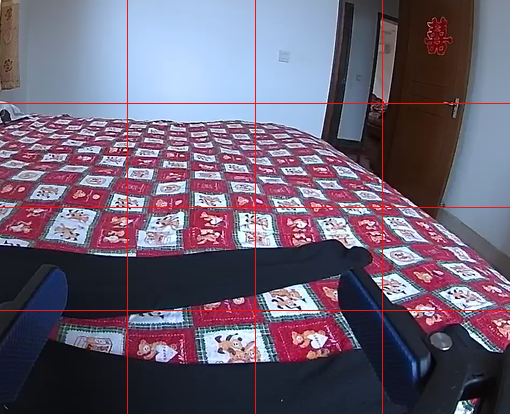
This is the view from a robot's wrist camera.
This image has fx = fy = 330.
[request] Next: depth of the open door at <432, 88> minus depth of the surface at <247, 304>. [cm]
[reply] 191cm.
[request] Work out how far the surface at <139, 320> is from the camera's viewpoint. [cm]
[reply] 40cm.
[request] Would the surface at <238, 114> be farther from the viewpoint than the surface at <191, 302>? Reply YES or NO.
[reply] YES.
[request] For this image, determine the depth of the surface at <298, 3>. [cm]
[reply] 223cm.
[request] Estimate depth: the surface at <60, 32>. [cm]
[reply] 187cm.
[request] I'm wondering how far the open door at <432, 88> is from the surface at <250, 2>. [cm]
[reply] 167cm.
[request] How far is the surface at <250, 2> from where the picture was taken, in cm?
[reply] 216cm.
